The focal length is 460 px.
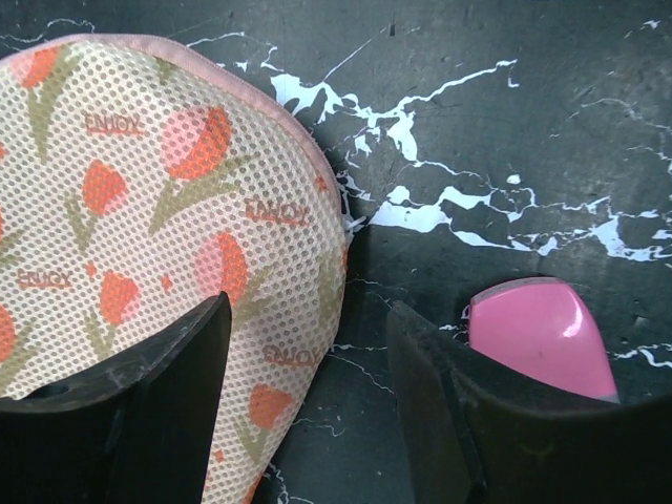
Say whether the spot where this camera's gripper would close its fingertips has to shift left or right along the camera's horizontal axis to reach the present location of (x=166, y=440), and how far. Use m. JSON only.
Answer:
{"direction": "left", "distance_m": 0.025}

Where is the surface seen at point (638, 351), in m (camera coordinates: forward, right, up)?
(0.170, 0.111, -0.036)

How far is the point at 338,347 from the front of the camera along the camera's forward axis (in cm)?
19.7

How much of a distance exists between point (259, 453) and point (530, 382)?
12.5 centimetres

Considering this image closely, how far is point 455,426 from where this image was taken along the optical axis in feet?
0.267

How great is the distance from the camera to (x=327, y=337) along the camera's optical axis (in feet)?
0.542

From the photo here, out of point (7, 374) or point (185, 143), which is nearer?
point (185, 143)

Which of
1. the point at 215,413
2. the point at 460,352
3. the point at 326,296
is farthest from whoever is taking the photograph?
the point at 326,296

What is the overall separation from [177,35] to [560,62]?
15.8 centimetres

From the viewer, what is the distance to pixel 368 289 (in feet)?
0.628

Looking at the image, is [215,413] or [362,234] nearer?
[215,413]

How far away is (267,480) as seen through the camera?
0.693ft

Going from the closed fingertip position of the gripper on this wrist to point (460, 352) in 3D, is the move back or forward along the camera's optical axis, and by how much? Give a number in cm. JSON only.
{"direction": "back", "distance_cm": 4.9}

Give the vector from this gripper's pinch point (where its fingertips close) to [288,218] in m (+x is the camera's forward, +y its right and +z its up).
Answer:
(0.003, -0.006, 0.031)

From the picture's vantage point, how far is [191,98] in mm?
150

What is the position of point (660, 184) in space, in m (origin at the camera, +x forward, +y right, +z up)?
(0.163, 0.113, 0.024)

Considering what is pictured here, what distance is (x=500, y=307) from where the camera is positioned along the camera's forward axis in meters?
0.161

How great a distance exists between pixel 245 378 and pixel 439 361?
91mm

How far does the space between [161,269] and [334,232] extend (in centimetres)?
6.6

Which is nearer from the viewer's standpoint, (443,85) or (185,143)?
(185,143)

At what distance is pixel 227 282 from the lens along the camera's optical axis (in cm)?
15.8

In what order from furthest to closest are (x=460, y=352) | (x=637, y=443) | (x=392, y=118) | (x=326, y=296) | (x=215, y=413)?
(x=392, y=118) → (x=326, y=296) → (x=215, y=413) → (x=460, y=352) → (x=637, y=443)

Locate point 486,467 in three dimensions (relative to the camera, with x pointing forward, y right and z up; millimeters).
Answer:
(67, 22, -32)

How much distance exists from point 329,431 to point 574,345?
10.7cm

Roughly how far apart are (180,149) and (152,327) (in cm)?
7.0

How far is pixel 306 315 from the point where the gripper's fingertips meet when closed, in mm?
8

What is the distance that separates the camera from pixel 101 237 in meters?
0.169
